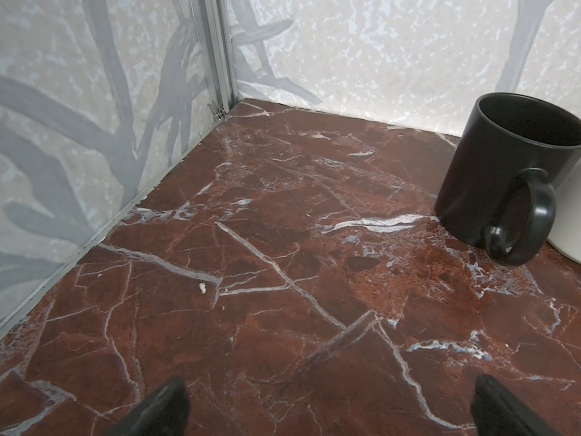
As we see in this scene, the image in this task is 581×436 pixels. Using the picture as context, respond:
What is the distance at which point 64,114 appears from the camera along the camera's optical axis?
0.932ft

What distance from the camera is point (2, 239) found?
0.844 feet

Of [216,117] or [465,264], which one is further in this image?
[216,117]

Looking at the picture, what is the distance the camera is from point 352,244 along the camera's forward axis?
0.25 metres

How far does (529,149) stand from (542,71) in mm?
252

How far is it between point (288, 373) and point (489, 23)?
411 millimetres

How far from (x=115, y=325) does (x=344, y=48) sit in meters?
0.39

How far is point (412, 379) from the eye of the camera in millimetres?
169

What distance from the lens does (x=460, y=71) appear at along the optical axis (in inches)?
14.19

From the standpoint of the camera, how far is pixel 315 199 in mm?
286

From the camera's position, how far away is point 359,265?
0.23 metres

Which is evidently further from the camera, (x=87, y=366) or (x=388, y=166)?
(x=388, y=166)

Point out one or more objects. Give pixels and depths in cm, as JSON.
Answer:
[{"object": "black mug", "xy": [507, 169], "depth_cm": 19.0}]

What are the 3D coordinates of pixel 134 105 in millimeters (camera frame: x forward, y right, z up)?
(348, -166, 113)

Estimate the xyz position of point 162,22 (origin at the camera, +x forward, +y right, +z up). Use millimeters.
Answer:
(362, -141, 208)

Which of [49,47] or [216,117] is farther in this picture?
[216,117]

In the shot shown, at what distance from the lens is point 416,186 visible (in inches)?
11.71

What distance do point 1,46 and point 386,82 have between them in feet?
1.24
